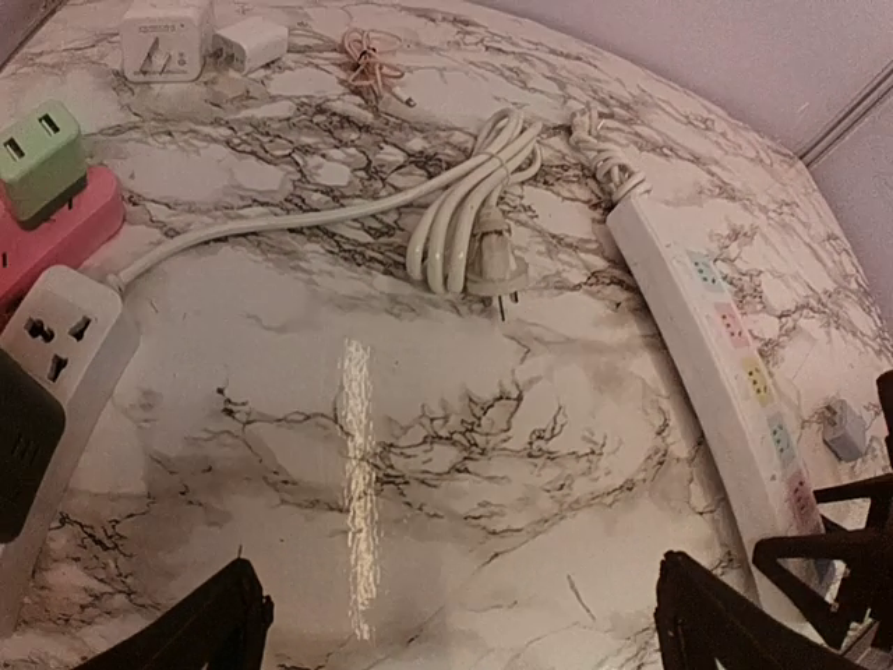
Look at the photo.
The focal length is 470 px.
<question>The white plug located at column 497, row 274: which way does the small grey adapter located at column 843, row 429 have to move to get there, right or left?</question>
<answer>left</answer>
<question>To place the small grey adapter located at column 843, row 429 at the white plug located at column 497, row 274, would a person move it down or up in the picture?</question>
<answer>up</answer>
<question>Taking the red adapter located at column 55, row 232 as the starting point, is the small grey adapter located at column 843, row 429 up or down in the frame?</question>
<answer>down</answer>
